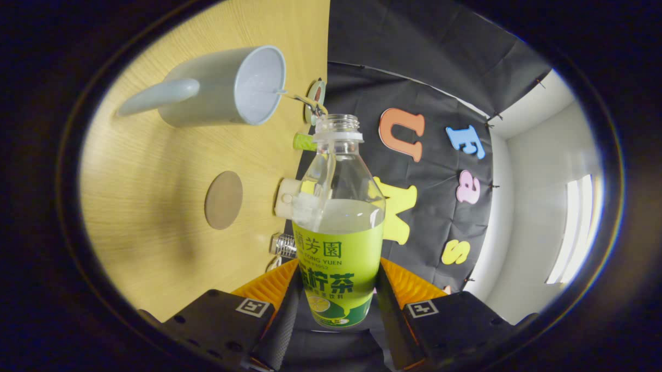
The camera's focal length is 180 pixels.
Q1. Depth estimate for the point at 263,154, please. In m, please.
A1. It's about 0.422 metres away.

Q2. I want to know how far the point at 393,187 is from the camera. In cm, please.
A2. It's about 86.1 centimetres away.

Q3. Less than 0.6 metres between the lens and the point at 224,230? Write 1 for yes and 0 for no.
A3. 1

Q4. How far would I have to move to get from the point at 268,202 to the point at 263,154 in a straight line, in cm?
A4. The distance is about 18.7 centimetres.

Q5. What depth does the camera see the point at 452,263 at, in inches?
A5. Roughly 33.5 inches from the viewpoint.

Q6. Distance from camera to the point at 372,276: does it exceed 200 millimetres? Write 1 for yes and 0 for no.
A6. 0

